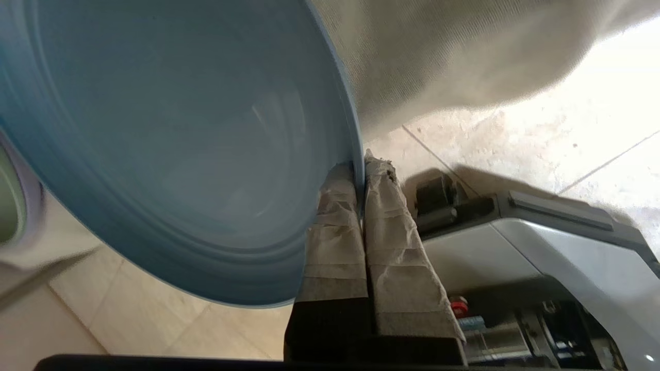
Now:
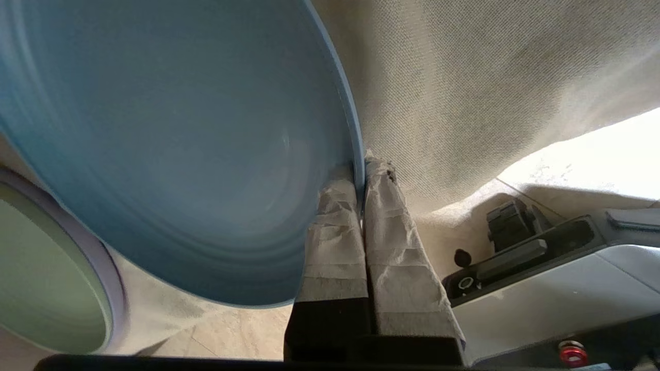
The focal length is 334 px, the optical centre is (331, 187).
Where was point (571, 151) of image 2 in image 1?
[498, 139]
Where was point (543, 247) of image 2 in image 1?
[453, 215]
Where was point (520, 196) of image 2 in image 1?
[449, 172]
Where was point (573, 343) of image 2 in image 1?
[461, 298]
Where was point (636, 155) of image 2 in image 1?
[548, 152]
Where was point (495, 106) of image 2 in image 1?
[399, 52]
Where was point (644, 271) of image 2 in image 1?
[523, 243]
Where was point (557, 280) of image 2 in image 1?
[458, 243]
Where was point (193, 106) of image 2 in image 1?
[130, 1]
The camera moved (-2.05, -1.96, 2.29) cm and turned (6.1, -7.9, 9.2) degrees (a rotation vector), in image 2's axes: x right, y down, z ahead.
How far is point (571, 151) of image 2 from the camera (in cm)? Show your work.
Match in image 1: (498, 139)
Lens distortion: small
Without the rotation = (498, 139) rotated by (-6.1, 7.9, -9.2) degrees = (549, 141)
Disparity in x = 549 - 571 = -22 px
Pixels from centre = 549 - 331 = 218 px
Depth = (focal length · move right - pixels from centre · move ahead) / disparity = (334 · (-2.05) - 218 · 2.29) / (-22) = (-684.7 - 499.22) / (-22) = -1183.92 / (-22) = 53.8 cm
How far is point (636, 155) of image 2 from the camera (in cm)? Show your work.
Match in image 1: (548, 152)
Lens distortion: small
Without the rotation = (548, 152) rotated by (-6.1, 7.9, -9.2) degrees = (610, 144)
Disparity in x = 610 - 636 = -26 px
Pixels from centre = 610 - 331 = 279 px
Depth = (focal length · move right - pixels from centre · move ahead) / disparity = (334 · (-2.05) - 279 · 2.29) / (-26) = (-684.7 - 638.91) / (-26) = -1323.61 / (-26) = 50.9 cm
